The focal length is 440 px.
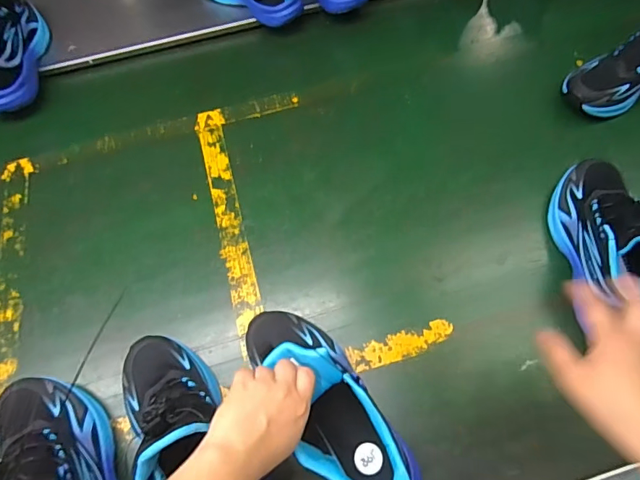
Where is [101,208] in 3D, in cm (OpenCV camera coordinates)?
(-31.0, -4.6, 63.1)

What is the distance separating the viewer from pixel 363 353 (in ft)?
1.729

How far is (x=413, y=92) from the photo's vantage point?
691mm

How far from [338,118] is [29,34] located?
534mm

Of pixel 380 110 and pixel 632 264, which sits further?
pixel 380 110

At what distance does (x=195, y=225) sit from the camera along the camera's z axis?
2.007 ft

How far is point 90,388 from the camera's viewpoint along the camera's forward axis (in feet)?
1.704

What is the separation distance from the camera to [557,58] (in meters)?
0.706

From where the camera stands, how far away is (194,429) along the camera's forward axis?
0.370 metres

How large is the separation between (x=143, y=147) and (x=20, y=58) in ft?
0.813

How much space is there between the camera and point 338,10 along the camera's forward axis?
731 millimetres

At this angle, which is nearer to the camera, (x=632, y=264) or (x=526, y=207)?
(x=632, y=264)

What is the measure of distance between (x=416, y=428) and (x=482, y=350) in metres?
0.116

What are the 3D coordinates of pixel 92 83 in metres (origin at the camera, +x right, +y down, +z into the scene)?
(-0.402, -0.278, 0.772)

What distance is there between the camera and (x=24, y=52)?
69.7 centimetres

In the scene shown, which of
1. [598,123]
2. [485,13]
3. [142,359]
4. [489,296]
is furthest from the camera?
[485,13]

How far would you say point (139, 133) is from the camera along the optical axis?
690 millimetres

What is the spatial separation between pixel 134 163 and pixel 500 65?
1.943 ft

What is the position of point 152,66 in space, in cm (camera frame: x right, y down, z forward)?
(-29.8, -30.9, 77.6)

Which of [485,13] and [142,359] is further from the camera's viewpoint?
[485,13]

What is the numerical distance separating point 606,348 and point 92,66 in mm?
835

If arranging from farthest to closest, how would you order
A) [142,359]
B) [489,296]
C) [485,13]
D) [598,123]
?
[485,13] > [598,123] > [489,296] > [142,359]

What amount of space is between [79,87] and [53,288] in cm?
38.9
